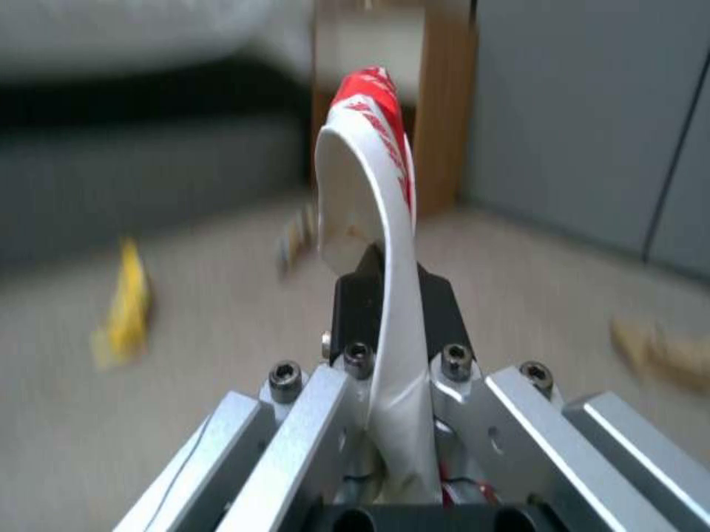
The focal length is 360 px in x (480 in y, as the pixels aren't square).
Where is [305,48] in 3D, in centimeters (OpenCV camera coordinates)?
(-14.5, -47.2, 104.3)

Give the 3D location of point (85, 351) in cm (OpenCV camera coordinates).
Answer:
(-39.9, 9.5, 52.8)

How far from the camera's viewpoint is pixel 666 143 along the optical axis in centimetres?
85.6

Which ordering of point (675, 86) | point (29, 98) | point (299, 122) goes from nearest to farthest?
point (29, 98), point (675, 86), point (299, 122)

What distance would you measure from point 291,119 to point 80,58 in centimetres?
53.7

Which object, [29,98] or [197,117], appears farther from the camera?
[197,117]

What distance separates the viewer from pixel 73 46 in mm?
620

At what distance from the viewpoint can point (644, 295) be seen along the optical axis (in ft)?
2.56

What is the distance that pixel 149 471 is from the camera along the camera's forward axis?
0.39 meters

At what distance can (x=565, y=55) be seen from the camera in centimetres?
94.6

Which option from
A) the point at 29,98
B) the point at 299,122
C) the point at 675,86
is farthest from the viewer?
the point at 299,122

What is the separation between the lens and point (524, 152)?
1.07 meters

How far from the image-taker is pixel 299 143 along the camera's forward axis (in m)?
1.14

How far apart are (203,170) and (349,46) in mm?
463

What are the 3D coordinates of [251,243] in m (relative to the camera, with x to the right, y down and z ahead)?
(-0.242, -0.039, 0.839)

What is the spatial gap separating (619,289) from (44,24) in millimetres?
1156

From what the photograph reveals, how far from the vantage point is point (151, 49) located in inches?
28.09

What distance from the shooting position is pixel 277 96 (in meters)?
1.02

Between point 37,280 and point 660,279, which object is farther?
point 660,279

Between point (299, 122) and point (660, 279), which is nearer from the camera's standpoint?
point (660, 279)

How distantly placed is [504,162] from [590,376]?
2.261 feet

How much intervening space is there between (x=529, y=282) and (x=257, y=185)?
73.7 centimetres

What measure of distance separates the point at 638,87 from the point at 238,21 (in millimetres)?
957
